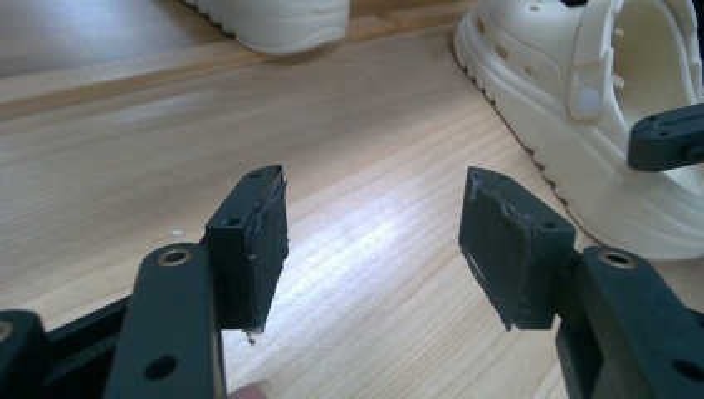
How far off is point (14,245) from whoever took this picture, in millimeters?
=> It's roughly 151 mm from the lens.
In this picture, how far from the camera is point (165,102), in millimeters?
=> It's about 221 mm away.
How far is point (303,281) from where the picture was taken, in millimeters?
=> About 169 mm from the camera.
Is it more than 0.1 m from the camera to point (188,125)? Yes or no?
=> Yes.
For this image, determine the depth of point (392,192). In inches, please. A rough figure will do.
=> 9 in.
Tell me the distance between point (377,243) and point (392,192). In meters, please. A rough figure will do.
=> I get 0.04 m.
